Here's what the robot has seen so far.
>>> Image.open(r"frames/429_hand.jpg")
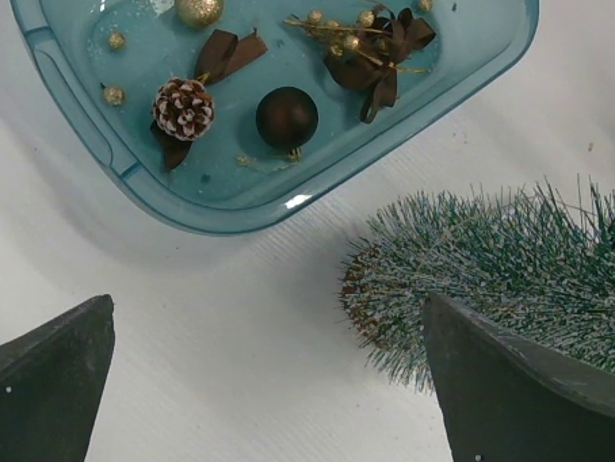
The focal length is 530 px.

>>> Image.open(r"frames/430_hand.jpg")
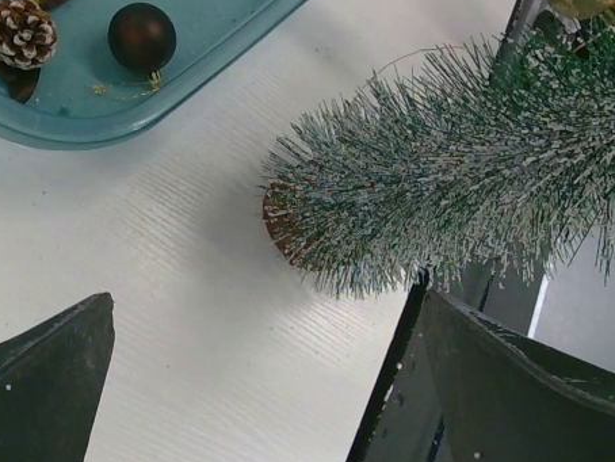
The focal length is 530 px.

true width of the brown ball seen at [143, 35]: 4.7 cm
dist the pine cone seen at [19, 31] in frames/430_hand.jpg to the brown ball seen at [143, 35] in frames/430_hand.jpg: 7.7 cm
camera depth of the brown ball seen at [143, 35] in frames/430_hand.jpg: 35.9 cm
